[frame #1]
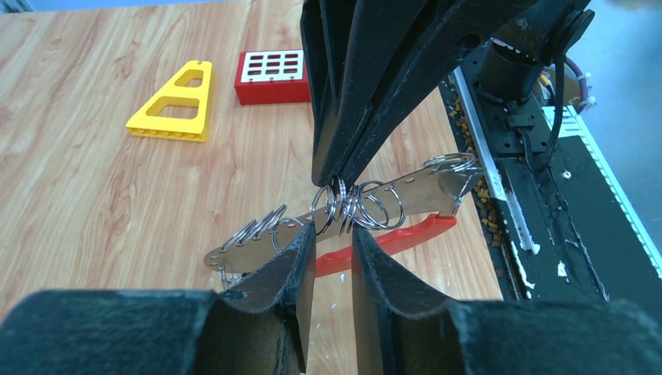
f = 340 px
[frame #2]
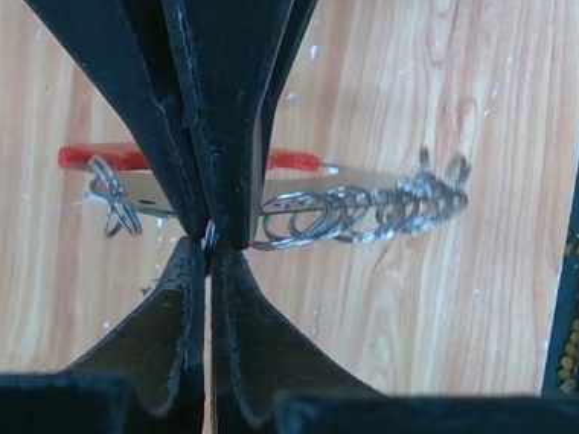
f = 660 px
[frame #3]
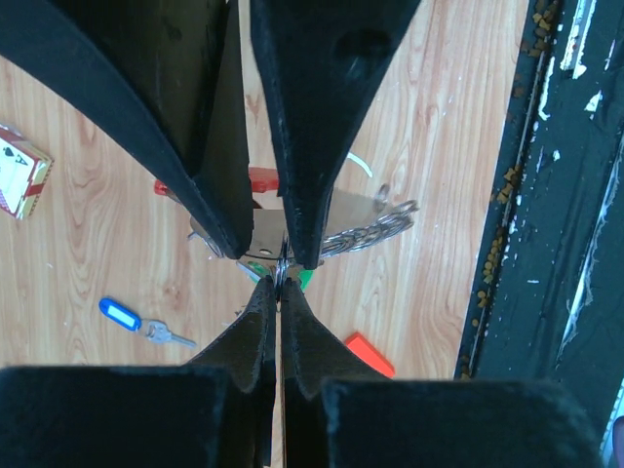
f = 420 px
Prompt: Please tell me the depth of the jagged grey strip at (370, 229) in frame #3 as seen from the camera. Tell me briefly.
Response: I'd estimate 15.5cm.

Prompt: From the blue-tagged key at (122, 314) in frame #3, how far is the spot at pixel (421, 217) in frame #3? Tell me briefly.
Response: I get 30.2cm.

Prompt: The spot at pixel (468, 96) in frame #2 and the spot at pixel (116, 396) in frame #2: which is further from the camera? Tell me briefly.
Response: The spot at pixel (468, 96) in frame #2 is further away.

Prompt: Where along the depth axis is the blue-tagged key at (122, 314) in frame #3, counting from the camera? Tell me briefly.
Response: 41.0cm from the camera.

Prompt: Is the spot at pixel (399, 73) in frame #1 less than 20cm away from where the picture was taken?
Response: Yes

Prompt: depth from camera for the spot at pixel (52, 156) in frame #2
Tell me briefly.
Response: The camera is 37.2cm from the spot at pixel (52, 156) in frame #2.

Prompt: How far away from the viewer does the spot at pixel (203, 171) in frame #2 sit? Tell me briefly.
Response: It's 11.1cm away.

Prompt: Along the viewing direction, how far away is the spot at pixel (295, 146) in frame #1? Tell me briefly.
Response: That's 38.7cm.

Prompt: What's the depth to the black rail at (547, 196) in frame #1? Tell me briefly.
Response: Around 34.0cm.

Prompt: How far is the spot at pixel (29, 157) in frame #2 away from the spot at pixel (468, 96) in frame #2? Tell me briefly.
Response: 24.7cm

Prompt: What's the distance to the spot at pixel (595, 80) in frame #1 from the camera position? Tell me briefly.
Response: Its depth is about 42.9cm.

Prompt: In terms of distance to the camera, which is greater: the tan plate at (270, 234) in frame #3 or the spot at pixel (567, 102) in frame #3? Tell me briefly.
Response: The spot at pixel (567, 102) in frame #3 is deeper.

